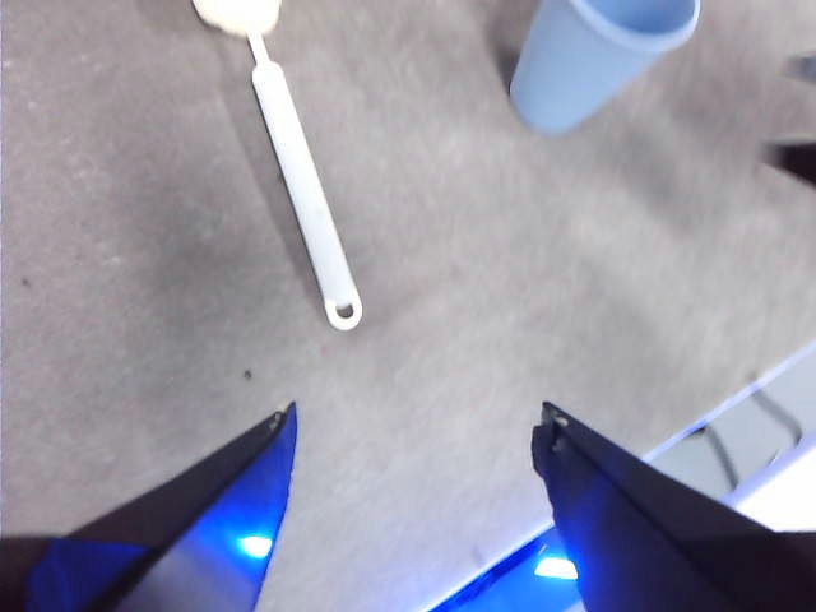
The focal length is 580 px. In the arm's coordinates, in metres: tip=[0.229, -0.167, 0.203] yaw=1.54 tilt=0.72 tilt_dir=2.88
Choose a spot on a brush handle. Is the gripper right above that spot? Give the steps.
Brush handle: at (341, 298)
Spot straight below the gripper: (347, 476)
Offset right in the picture ≈ -0.009 m
Offset up in the picture ≈ 0.098 m
Picture right, in the arm's axes = (cos(yaw), sin(yaw)) = (cos(1.54), sin(1.54)) = (0.031, 1.000)
Picture up, in the arm's axes = (-sin(yaw), cos(yaw)) = (-1.000, 0.031)
Move = offset right * picture right + offset up * picture up = -0.009 * (0.031, 1.000) + 0.098 * (-1.000, 0.031) = (-0.098, -0.006) m
New position = tip + move = (0.229, -0.167) + (-0.098, -0.006) = (0.131, -0.173) m
Length of the move = sqrt((-0.098)^2 + (-0.006)^2) = 0.098 m
Lined up (within 0.02 m)? 0.098 >= 0.02, so no
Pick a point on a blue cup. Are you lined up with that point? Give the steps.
Blue cup: at (588, 47)
Spot straight below the gripper: (347, 476)
Offset right in the picture ≈ 0.120 m
Offset up in the picture ≈ 0.228 m
Picture right, in the arm's axes = (cos(yaw), sin(yaw)) = (cos(1.54), sin(1.54)) = (0.031, 1.000)
Picture up, in the arm's axes = (-sin(yaw), cos(yaw)) = (-1.000, 0.031)
Move = offset right * picture right + offset up * picture up = 0.120 * (0.031, 1.000) + 0.228 * (-1.000, 0.031) = (-0.224, 0.127) m
New position = tip + move = (0.229, -0.167) + (-0.224, 0.127) = (0.005, -0.040) m
Length of the move = sqrt((-0.224)^2 + 0.127^2) = 0.257 m
Lined up (within 0.02 m)? 0.257 >= 0.02, so no
